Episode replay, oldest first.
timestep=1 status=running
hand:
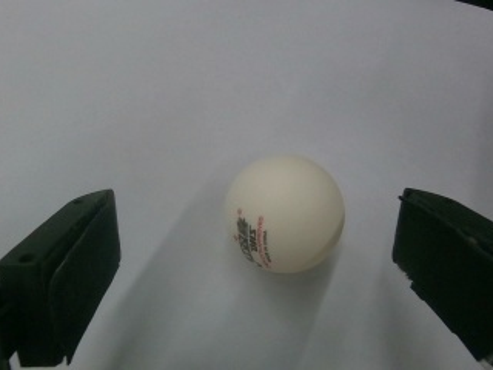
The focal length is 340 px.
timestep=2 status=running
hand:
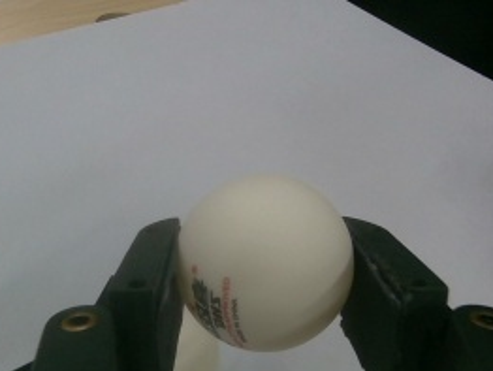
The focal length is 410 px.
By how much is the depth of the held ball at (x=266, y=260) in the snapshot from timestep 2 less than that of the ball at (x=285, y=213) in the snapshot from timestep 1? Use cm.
3 cm
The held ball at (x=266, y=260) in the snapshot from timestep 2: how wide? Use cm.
3 cm
